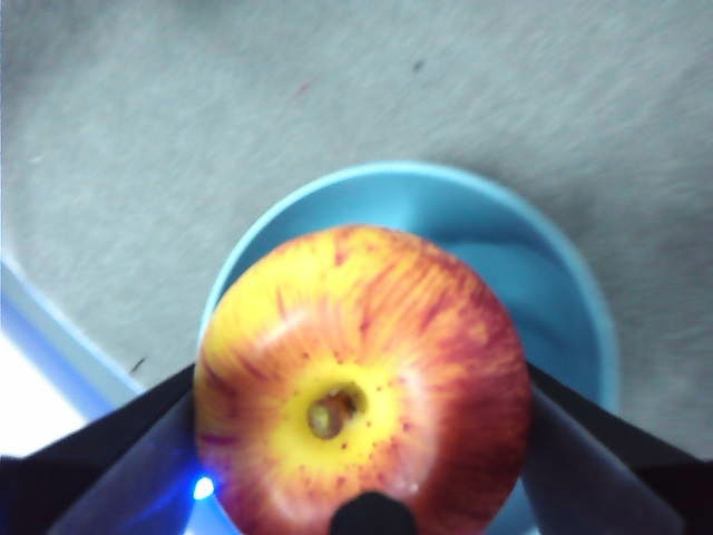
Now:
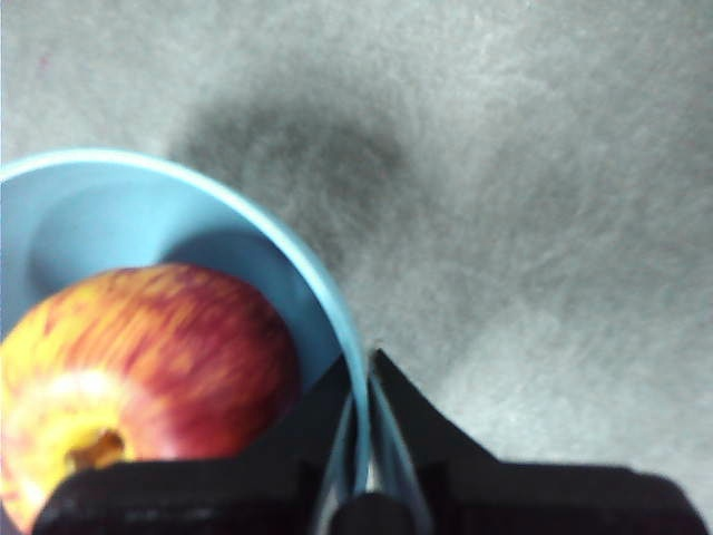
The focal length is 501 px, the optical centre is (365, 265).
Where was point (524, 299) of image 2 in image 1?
[668, 359]
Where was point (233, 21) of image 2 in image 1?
[482, 96]
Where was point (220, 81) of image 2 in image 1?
[456, 134]
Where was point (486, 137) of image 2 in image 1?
[662, 228]
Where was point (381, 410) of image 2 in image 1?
on the gripper
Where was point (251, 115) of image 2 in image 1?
[474, 165]
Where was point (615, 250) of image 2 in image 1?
out of view
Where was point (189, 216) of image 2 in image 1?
[438, 222]
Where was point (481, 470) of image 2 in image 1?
on the gripper
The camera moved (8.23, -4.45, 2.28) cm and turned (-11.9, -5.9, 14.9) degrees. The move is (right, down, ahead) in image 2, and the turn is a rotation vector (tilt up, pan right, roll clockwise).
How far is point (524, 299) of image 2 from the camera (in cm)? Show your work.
In image 1: (668, 359)
Lens distortion: small
Corrected for the turn = (668, 359) rotated by (11.9, 5.9, -14.9) degrees = (744, 164)
Parallax in x = 744 - 524 = 220 px
Pixels from centre = 744 - 365 = 379 px
Depth = (focal length * move right - pixels from centre * move ahead) / parallax = (501 * 8.23 - 379 * 2.28) / 220 = (4123.23 - 864.12) / 220 = 3259.11 / 220 = 14.8 cm
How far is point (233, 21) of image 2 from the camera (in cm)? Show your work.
In image 1: (482, 96)
Lens distortion: small
Corrected for the turn = (482, 96) rotated by (11.9, 5.9, -14.9) degrees = (484, -73)
Parallax in x = 484 - 233 = 251 px
Pixels from centre = 484 - 365 = 119 px
Depth = (focal length * move right - pixels from centre * move ahead) / parallax = (501 * 8.23 - 119 * 2.28) / 251 = (4123.23 - 271.32) / 251 = 3851.91 / 251 = 15.3 cm
